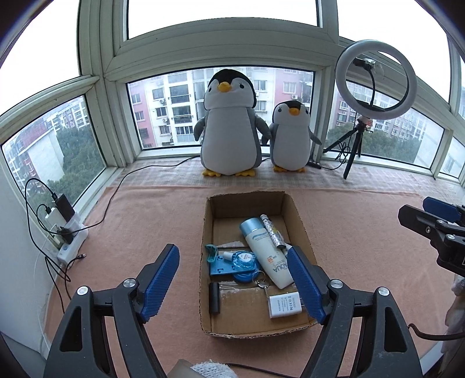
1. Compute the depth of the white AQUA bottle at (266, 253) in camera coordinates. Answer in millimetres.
Looks like 291mm.
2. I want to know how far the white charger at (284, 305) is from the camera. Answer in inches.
Depth: 8.8in.
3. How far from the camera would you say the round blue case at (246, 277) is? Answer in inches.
Roughly 10.8in.
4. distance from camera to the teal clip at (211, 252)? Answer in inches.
Around 11.9in.
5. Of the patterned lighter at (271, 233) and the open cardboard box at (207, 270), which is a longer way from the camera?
The patterned lighter, by depth.
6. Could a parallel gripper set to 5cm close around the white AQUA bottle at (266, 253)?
yes
